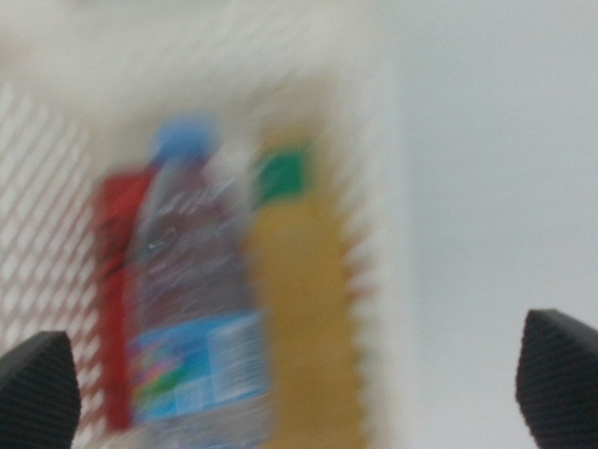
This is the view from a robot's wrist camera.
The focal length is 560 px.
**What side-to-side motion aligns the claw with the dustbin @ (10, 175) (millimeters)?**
128 left

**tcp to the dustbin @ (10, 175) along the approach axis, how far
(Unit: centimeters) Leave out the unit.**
16.1

